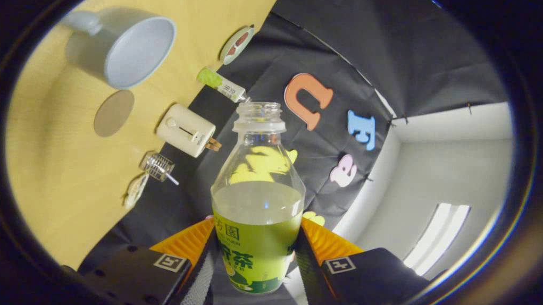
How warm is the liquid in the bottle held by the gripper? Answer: The photo can't show the liquid's temperature, so I can't tell.
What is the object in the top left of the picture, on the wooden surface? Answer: It is a pale grey-blue cup.
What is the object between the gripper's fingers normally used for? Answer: Holding a drink.
Which is at less depth: the point at (222,84) or the bottle at (257,204)? Tell me briefly. Answer: The closer one is the bottle.
